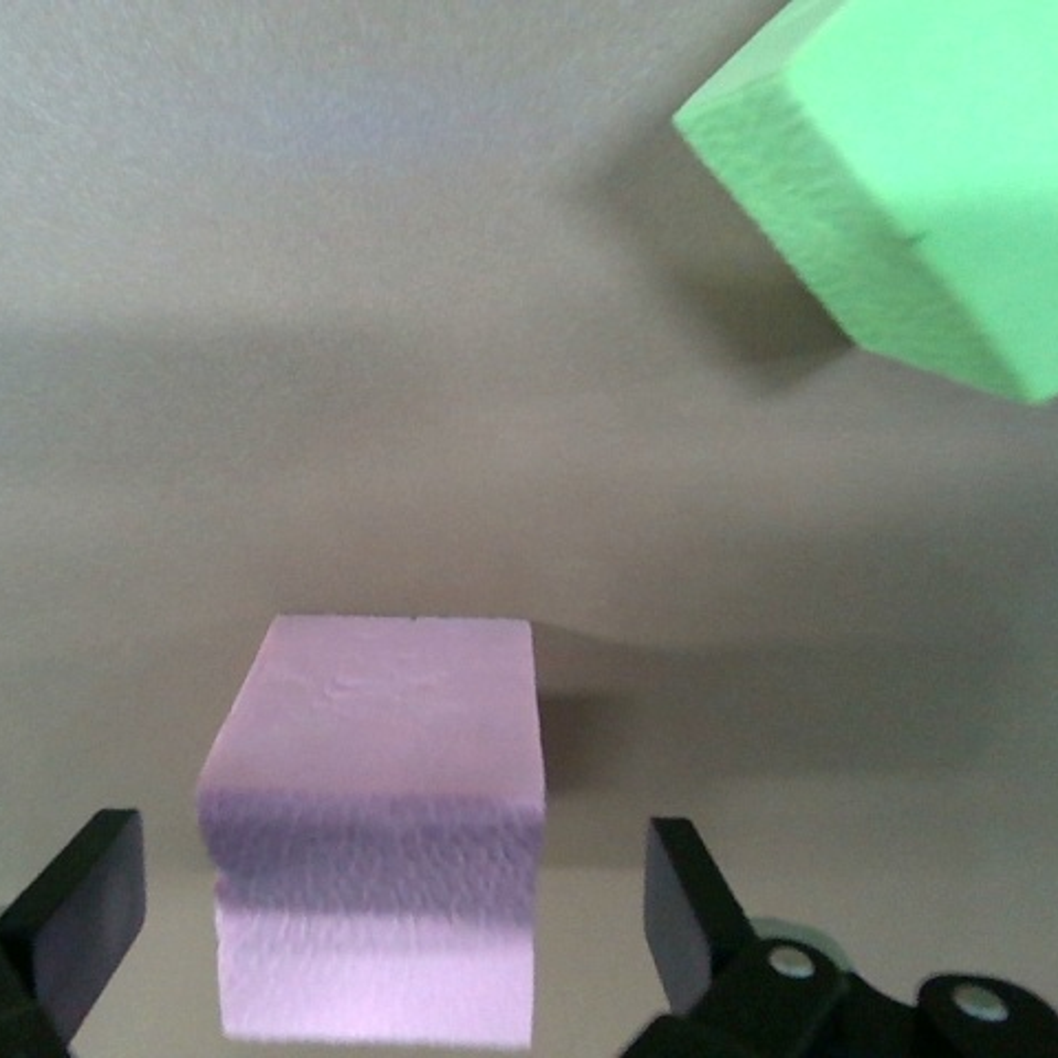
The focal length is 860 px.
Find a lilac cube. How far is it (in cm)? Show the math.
Pixel: (378, 871)
Endpoints: (200, 826), (542, 835)
Size in pixels = sqrt((542 - 200)^2 + (835 - 826)^2) = 342 px
Physical size ≈ 5.6 cm
Distance from the camera = focal length * physical size / size in pixels = 860 * 5.6 / 342 = 14.1 cm
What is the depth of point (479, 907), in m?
0.14
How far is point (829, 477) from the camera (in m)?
0.18
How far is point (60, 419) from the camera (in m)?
0.18
